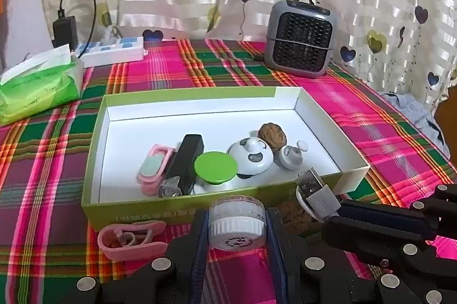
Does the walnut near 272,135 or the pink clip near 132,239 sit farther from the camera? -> the walnut
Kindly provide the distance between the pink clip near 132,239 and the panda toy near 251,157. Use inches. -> approx. 4.8 inches
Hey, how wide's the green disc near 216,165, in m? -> approx. 0.034 metres
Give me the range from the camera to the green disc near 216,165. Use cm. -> approx. 19.3 centimetres
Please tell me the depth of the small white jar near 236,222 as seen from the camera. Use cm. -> approx. 10.5 centimetres
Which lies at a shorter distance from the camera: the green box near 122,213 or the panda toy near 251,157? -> the green box
